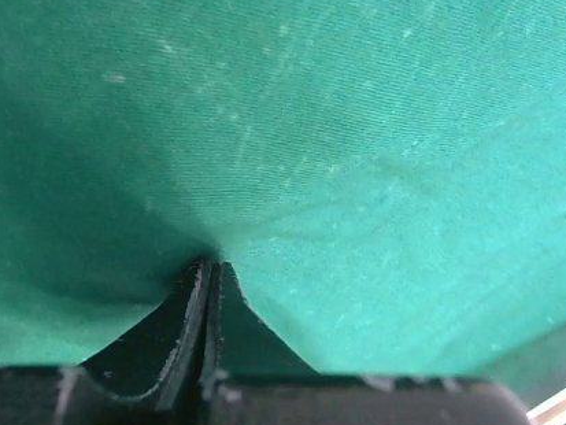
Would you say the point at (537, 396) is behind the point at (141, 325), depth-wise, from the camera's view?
yes
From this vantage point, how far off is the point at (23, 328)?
13.7cm.
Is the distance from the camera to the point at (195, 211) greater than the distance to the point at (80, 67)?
yes
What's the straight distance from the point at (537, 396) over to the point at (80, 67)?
Around 33.7cm.
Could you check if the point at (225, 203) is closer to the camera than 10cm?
no
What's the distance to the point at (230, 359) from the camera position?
Maybe 8.0cm.
